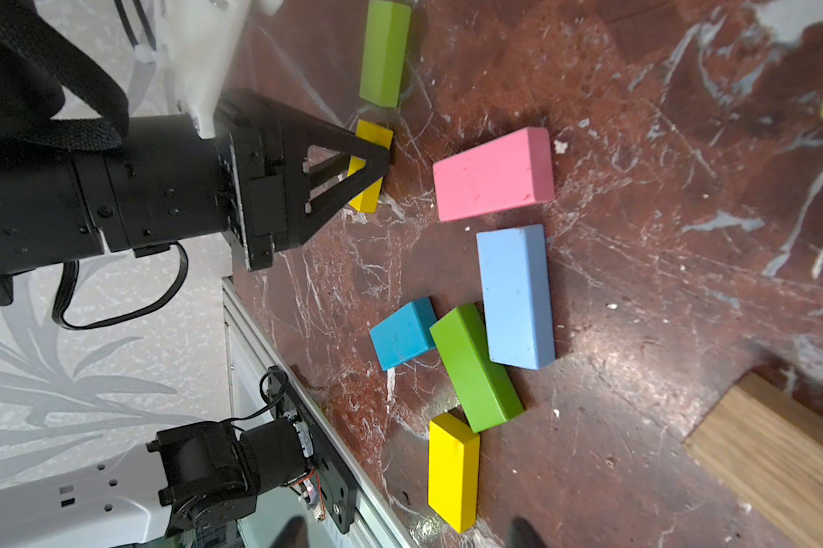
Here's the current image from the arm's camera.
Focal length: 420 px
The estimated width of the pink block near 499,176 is 2.9 cm.
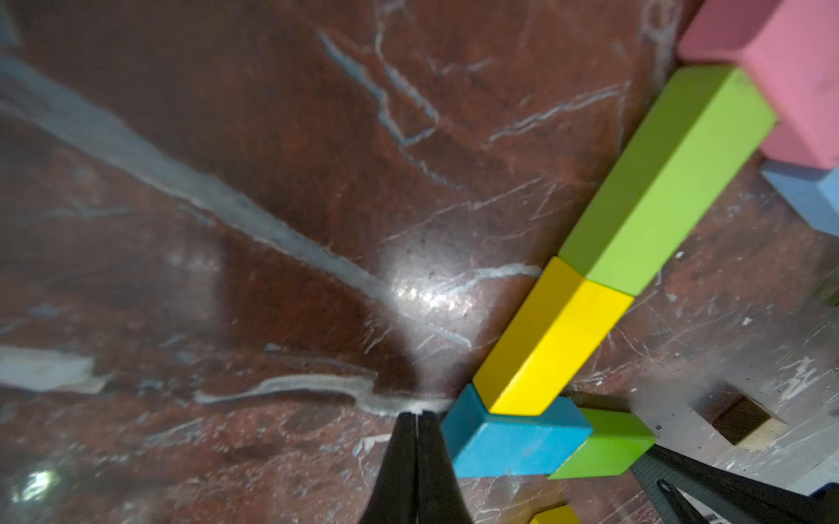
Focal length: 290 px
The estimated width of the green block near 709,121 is 2.6 cm.
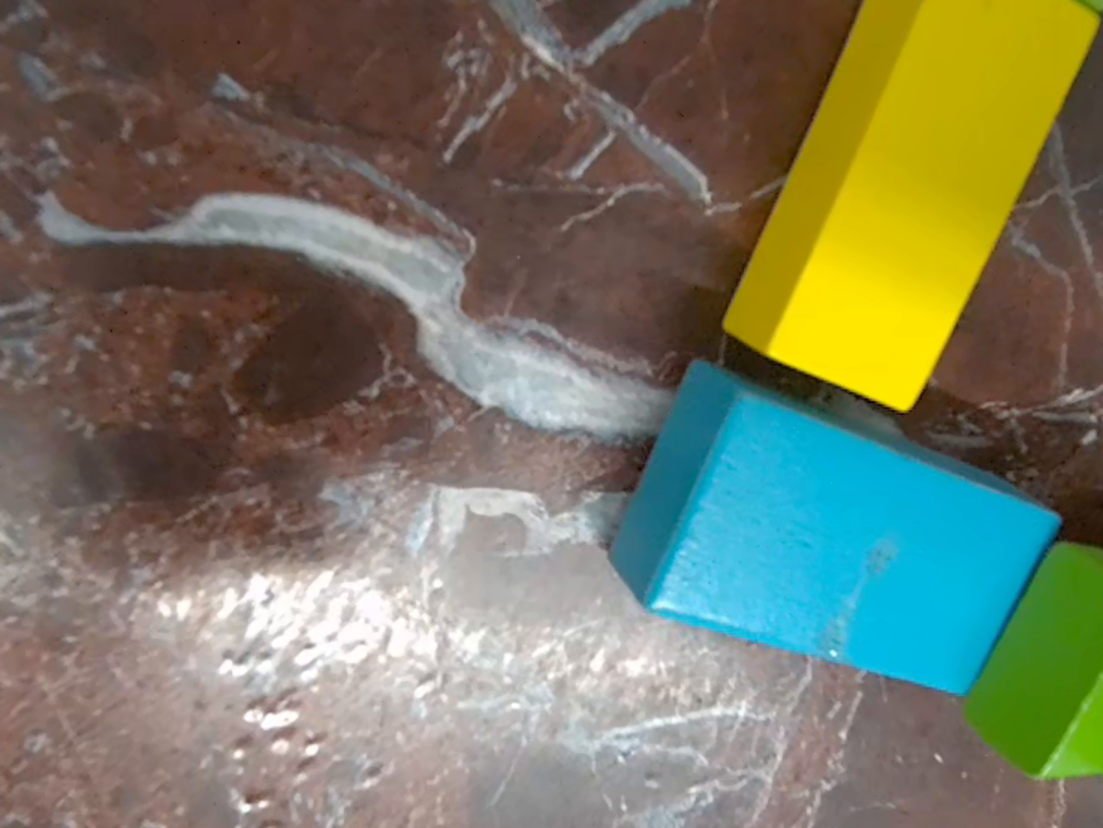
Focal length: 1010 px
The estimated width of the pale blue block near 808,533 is 3.1 cm.
